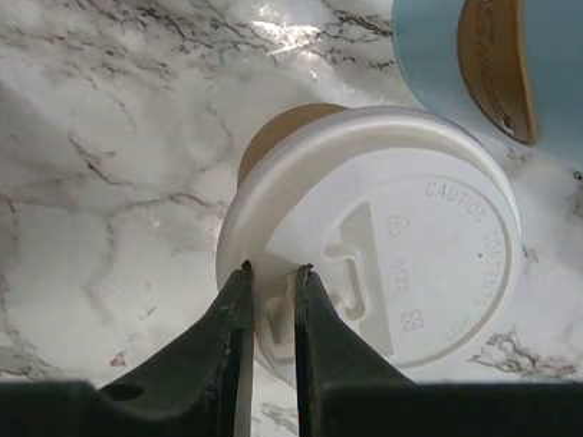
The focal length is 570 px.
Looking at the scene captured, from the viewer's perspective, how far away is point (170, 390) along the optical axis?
0.075 m

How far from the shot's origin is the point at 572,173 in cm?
29.3

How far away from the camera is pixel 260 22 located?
0.240 metres

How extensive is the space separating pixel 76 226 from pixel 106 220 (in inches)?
0.53

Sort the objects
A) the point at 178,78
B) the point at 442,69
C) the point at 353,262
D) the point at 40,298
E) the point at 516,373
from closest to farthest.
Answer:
the point at 353,262, the point at 442,69, the point at 178,78, the point at 40,298, the point at 516,373

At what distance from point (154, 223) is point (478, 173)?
161 millimetres

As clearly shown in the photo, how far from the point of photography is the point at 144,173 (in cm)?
25.2

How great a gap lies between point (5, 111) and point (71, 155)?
31 millimetres

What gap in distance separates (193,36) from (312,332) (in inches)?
6.84

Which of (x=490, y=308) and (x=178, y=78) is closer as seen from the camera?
(x=490, y=308)

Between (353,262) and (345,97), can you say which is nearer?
(353,262)

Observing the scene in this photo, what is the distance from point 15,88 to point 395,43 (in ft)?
0.537

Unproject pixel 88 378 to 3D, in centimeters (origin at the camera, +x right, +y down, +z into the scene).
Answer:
(-10.0, 7.9, 28.0)

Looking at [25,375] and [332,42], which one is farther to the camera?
[25,375]

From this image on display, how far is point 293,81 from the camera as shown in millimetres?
251

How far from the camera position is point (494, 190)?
148mm

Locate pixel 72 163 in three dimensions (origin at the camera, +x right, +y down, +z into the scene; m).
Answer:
(-0.095, -0.024, 0.245)

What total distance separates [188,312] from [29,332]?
0.074 metres

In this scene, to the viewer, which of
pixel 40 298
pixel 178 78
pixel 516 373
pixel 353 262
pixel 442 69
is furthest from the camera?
pixel 516 373

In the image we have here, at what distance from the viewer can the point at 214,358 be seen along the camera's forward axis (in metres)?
0.089

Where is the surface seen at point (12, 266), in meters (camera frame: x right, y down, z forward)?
(-0.126, 0.022, 0.255)

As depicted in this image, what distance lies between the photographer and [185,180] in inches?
10.12

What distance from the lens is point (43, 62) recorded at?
0.230 m
